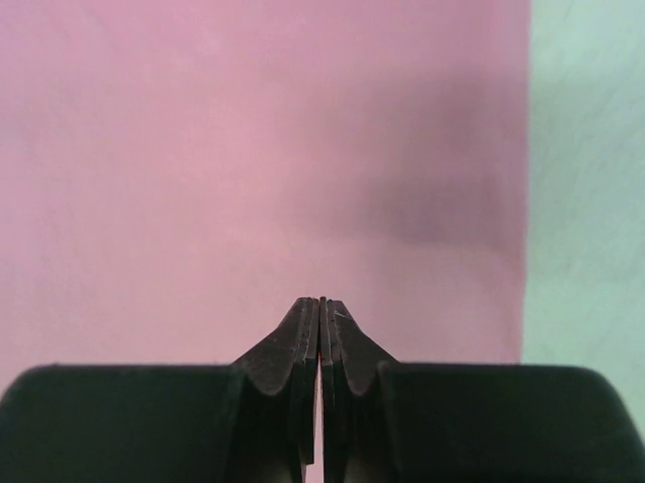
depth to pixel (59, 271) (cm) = 23.0
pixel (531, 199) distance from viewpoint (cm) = 20.4
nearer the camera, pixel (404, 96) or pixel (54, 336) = pixel (404, 96)
